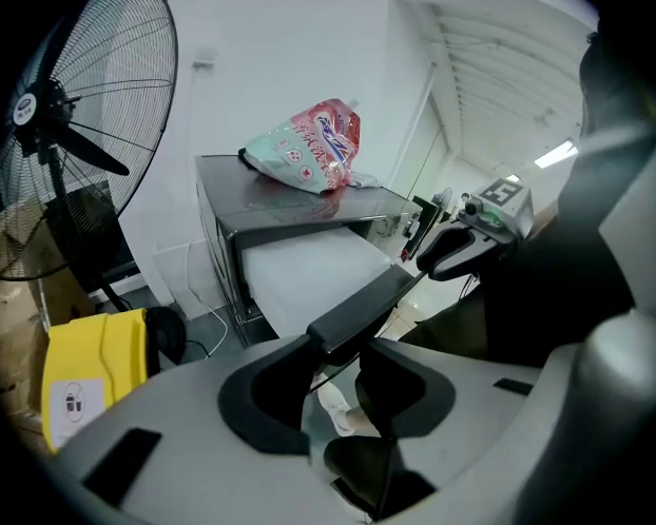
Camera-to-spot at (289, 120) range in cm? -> about 22.8 centimetres
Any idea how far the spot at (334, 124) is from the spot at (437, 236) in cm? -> about 30.8 centimetres
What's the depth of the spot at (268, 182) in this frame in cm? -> about 25.1 centimetres
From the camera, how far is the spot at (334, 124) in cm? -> about 27.6 centimetres
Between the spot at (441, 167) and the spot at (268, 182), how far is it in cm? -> about 541.3 centimetres
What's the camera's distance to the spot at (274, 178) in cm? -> about 25.1 centimetres
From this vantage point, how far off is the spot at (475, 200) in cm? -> about 17.4 centimetres
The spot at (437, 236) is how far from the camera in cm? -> about 20.9 centimetres
